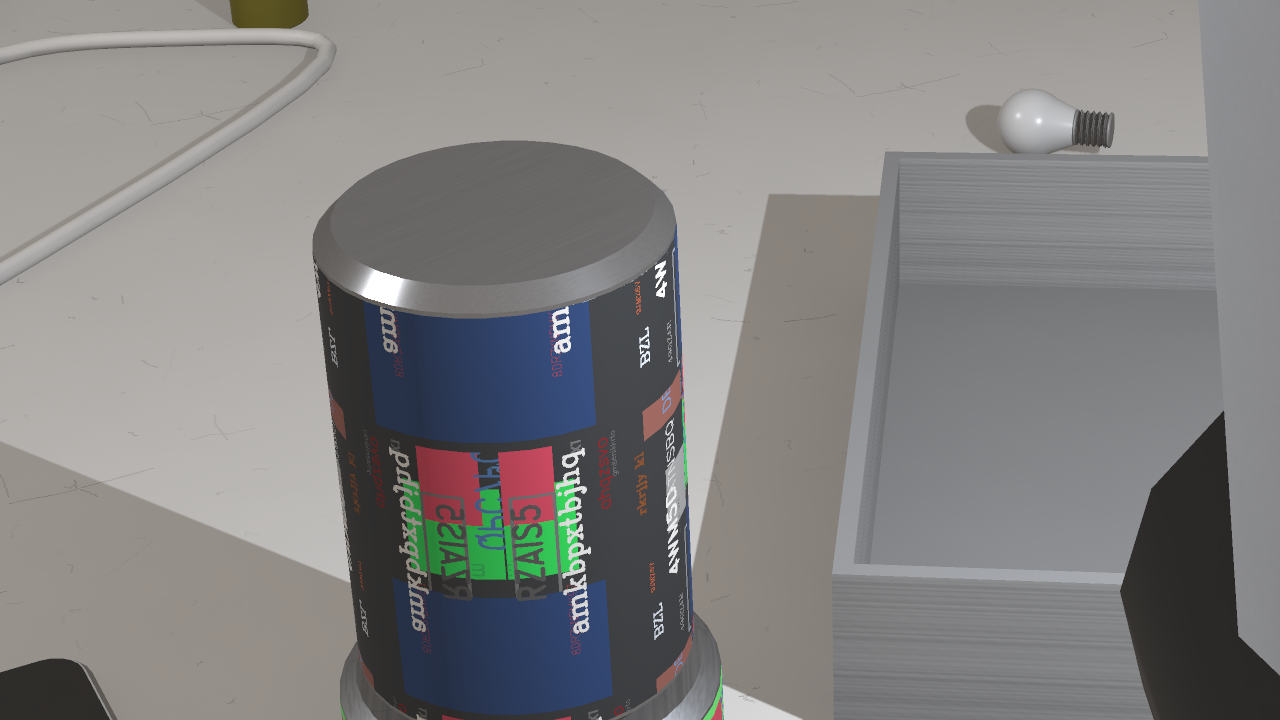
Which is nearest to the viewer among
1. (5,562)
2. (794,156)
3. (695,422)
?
(5,562)

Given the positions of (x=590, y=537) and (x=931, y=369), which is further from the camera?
(x=931, y=369)

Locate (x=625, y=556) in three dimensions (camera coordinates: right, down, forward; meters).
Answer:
(-0.003, 0.040, 0.568)

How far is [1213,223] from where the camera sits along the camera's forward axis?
1.021 feet

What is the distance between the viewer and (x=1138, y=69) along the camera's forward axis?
37.91 inches

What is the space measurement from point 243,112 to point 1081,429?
0.353m

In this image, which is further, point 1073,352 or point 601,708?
point 1073,352

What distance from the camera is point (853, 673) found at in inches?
24.90

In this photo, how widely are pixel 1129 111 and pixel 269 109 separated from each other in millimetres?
294

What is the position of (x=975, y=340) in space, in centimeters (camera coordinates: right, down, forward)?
(9.6, -0.6, 79.4)

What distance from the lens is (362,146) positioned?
93.6cm

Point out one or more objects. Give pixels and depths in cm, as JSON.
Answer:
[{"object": "can", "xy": [510, 431], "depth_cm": 54.3}]

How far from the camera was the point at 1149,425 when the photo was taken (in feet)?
2.458

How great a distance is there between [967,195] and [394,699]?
29.1cm

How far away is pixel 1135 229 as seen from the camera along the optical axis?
808mm

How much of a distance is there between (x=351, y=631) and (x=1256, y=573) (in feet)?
1.279

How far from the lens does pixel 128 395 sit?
79.5 centimetres

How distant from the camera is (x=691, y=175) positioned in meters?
0.905
